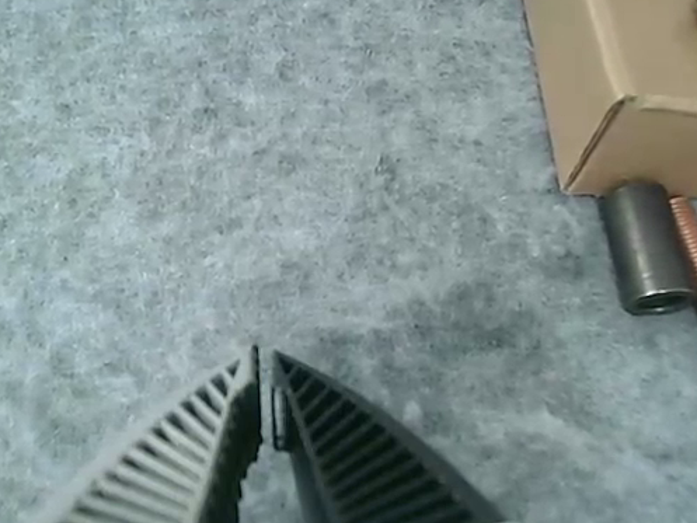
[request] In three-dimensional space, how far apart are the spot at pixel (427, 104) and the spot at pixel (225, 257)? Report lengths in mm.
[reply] Around 82 millimetres
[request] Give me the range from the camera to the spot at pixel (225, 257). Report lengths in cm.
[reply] Around 17.6 centimetres
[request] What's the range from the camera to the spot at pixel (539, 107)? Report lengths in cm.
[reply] Around 20.4 centimetres
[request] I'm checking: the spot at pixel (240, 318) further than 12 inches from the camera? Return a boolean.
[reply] False
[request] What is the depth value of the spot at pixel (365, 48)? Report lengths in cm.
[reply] Around 21.3 centimetres
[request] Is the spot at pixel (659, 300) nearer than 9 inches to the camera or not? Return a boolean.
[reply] True
